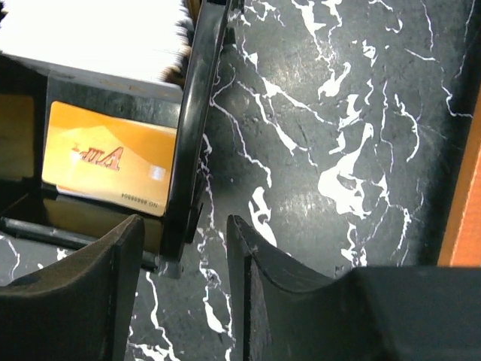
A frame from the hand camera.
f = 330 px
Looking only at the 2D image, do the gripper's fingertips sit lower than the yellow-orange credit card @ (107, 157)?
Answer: Yes
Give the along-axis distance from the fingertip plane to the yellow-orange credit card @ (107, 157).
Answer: 6.4 centimeters
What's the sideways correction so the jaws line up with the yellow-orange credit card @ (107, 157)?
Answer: Left 5.0 centimeters
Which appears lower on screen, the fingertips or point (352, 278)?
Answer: Point (352, 278)
